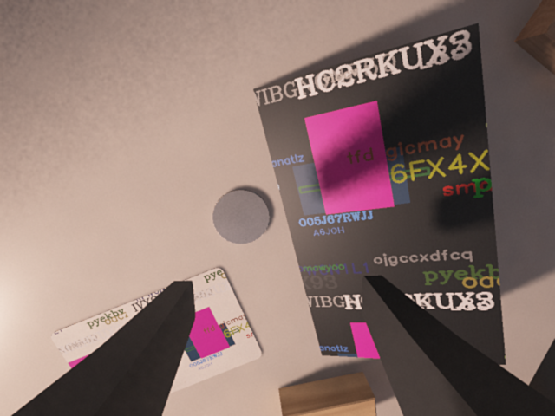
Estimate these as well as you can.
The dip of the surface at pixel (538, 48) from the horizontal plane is 90°.
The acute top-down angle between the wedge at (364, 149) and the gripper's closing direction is 77°.
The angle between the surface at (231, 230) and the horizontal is 0°.
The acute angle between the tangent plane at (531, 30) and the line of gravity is 0°.
